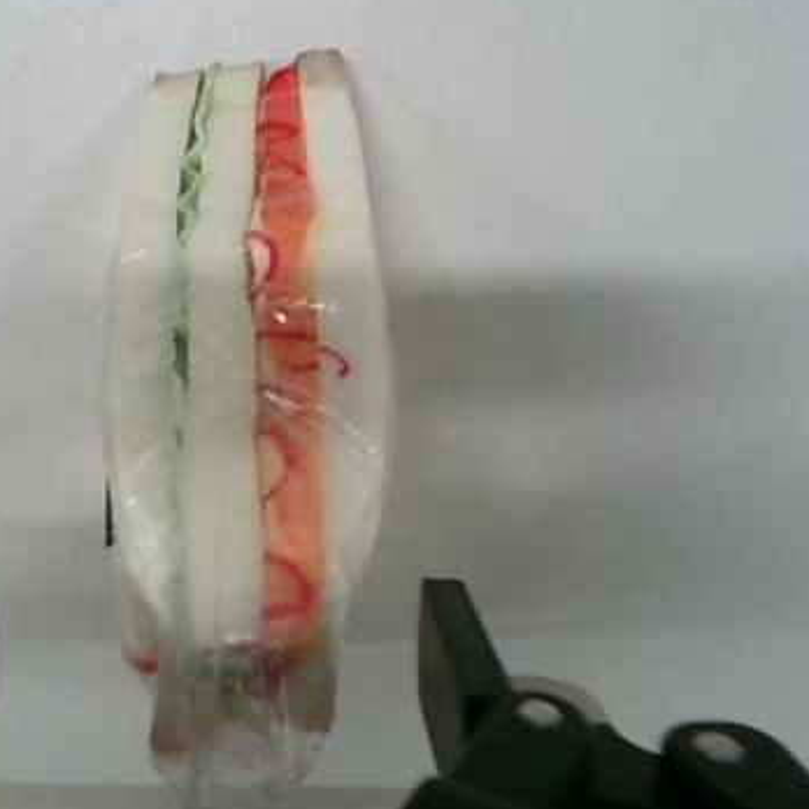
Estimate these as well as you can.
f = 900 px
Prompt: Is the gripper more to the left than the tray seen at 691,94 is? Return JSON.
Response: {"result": true}

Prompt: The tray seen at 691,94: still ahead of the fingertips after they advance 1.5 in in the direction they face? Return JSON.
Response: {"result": true}

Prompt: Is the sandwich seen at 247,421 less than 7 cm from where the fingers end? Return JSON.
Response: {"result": true}

